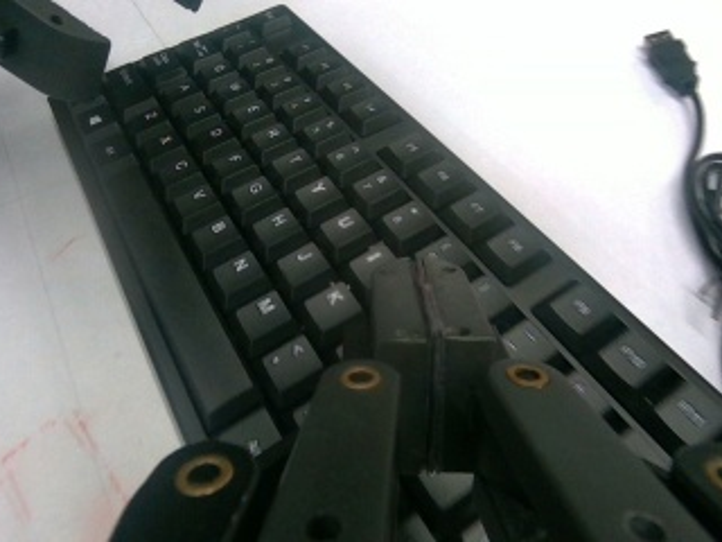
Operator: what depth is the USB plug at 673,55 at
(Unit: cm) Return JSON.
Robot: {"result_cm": 24}
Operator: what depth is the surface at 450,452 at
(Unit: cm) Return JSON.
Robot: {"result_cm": 8}
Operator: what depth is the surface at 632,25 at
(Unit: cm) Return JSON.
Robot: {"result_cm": 27}
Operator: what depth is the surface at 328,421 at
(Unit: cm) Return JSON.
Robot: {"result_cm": 6}
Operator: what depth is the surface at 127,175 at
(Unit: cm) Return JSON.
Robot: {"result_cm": 19}
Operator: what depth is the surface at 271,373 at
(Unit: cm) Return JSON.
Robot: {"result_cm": 14}
